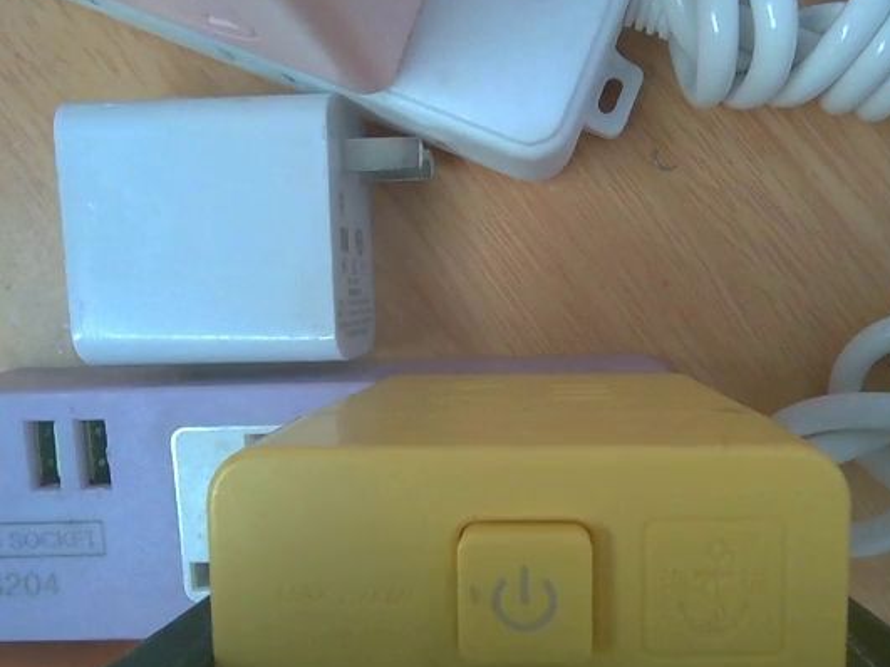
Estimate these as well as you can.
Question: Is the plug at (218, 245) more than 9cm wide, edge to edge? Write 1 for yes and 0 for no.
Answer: 0

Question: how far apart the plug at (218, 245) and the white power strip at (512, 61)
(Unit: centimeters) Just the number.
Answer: 5.7

